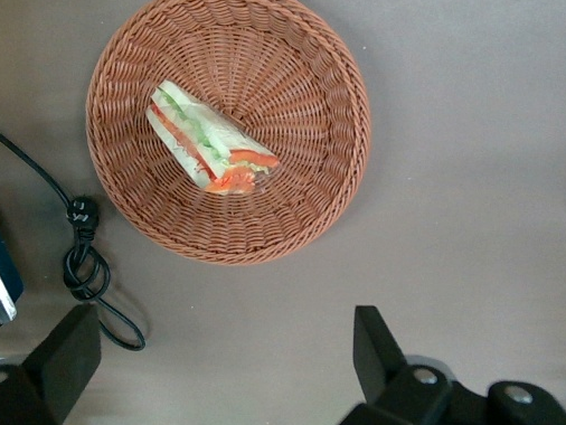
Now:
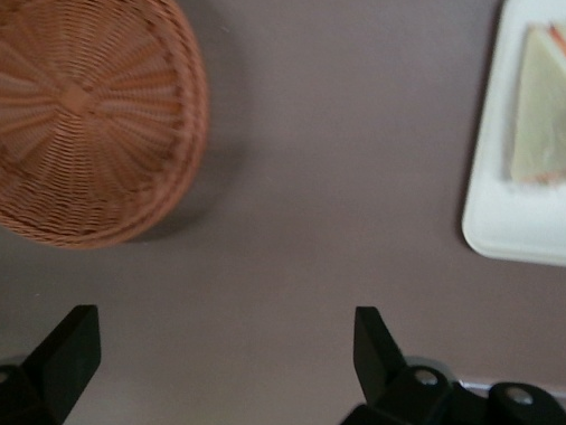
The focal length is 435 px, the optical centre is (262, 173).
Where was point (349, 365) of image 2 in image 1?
[487, 333]
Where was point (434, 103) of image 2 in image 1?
[562, 94]
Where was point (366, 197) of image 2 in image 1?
[500, 184]
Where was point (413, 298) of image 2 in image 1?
[544, 268]
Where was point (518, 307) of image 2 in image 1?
out of view
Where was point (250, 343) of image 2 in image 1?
[395, 325]
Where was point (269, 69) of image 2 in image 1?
[407, 80]
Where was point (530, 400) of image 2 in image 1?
on the gripper
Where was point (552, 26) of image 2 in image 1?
out of view
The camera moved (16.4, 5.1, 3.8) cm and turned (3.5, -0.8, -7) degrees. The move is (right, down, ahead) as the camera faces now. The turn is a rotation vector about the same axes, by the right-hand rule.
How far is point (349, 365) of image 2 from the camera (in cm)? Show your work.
In image 1: (487, 333)
Lens distortion: small
Without the rotation = (487, 333) rotated by (-3.5, 0.8, 7) degrees = (477, 393)
Disparity in x = 477 - 349 = 128 px
Pixels from centre = 477 - 262 = 215 px
Depth = (focal length * move right - pixels from centre * move ahead) / disparity = (435 * 16.4 - 215 * 3.8) / 128 = (7134 - 817) / 128 = 6317 / 128 = 49.4 cm
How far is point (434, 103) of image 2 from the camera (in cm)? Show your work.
In image 1: (562, 94)
Lens distortion: small
Without the rotation = (562, 94) rotated by (-3.5, 0.8, 7) degrees = (575, 158)
Disparity in x = 575 - 434 = 141 px
Pixels from centre = 575 - 262 = 313 px
Depth = (focal length * move right - pixels from centre * move ahead) / disparity = (435 * 16.4 - 313 * 3.8) / 141 = (7134 - 1189.4) / 141 = 5944.6 / 141 = 42.2 cm
